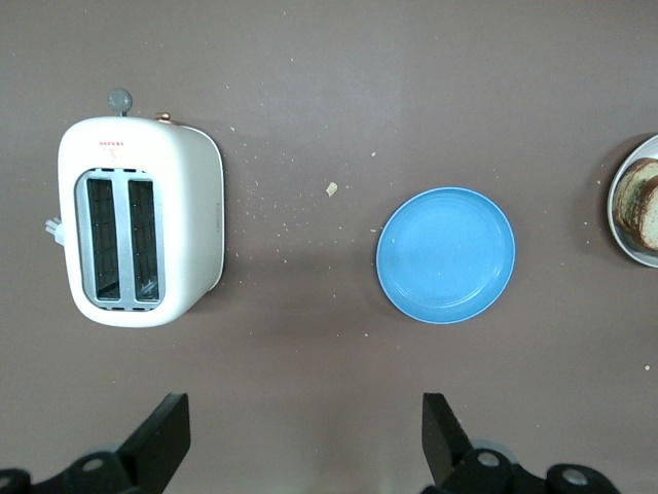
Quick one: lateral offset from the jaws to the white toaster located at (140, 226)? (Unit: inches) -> For the white toaster located at (140, 226): 7.9 inches left.
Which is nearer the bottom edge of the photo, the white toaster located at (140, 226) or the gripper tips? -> The gripper tips are nearer the bottom of the photo than the white toaster located at (140, 226).
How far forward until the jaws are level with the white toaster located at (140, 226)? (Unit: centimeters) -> 27.9 centimeters more.
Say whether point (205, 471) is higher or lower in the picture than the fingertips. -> Point (205, 471) is lower in the picture.
